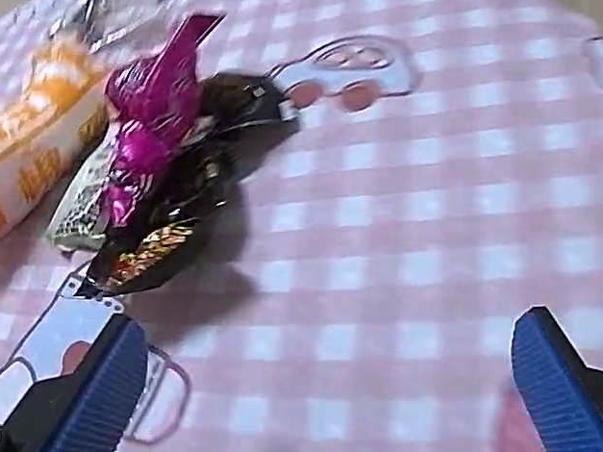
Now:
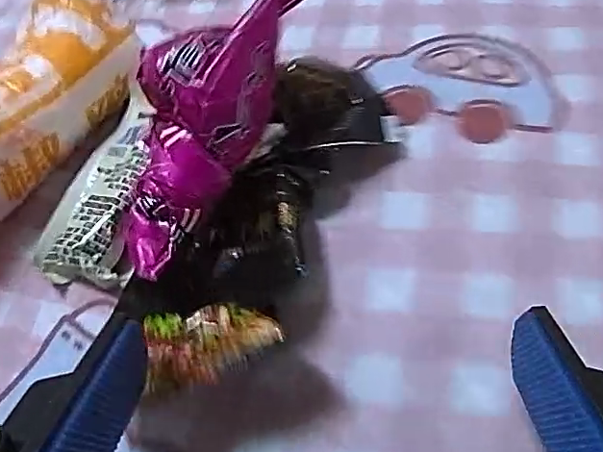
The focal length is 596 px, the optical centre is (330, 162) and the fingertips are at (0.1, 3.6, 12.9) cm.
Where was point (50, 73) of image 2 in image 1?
[49, 105]
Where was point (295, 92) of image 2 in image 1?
[218, 94]
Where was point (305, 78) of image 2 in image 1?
[224, 84]
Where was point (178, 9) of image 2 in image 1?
[144, 52]
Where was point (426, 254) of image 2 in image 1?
[314, 191]
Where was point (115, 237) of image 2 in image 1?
[103, 210]
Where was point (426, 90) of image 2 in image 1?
[318, 81]
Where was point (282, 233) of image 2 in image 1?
[208, 183]
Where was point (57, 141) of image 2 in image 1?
[58, 154]
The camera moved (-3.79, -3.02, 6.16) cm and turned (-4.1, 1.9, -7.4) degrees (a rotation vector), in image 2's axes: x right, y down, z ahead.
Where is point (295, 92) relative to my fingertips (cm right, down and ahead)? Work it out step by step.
Match in image 1: (218, 94)
Lens distortion: small
With the camera's turn undone = (218, 94) rotated by (4.1, -1.9, 7.4) degrees = (209, 34)
Disparity in x = 209 - 295 = -86 px
Pixels from centre = 209 - 330 = -121 px
Depth = (focal length * move right - pixels from centre * move ahead) / disparity = (596 * (-3.79) - (-121) * 6.16) / (-86) = (-2258.84 - (-745.36)) / (-86) = -1513.48 / (-86) = 17.6 cm
Right of the camera = (x - centre x) * depth / focal length = (295 - 330) * 17.6 / 596 = -1.0 cm
Down from the camera = (y - centre y) * depth / focal length = (92 - 162) * 17.6 / 596 = -2.1 cm
From the fingertips = (right, down, depth) - fingertips = (-1.0, -2.1, 17.6) - (0.1, 3.6, 12.9) = (-1.1, -5.7, 4.7) cm
Between the fingers? no
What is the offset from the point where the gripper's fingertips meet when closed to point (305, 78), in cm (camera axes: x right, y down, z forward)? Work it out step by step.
Match in image 1: (224, 84)
Lens distortion: small
With the camera's turn undone = (224, 84) rotated by (4.1, -1.9, 7.4) degrees = (216, 25)
Disparity in x = 216 - 305 = -89 px
Pixels from centre = 216 - 330 = -114 px
Depth = (focal length * move right - pixels from centre * move ahead) / disparity = (596 * (-3.79) - (-114) * 6.16) / (-89) = (-2258.84 - (-702.24)) / (-89) = -1556.6 / (-89) = 17.5 cm
Right of the camera = (x - centre x) * depth / focal length = (305 - 330) * 17.5 / 596 = -0.7 cm
Down from the camera = (y - centre y) * depth / focal length = (78 - 162) * 17.5 / 596 = -2.5 cm
From the fingertips = (right, down, depth) - fingertips = (-0.7, -2.5, 17.5) - (0.1, 3.6, 12.9) = (-0.8, -6.1, 4.6) cm
Between the fingers? no
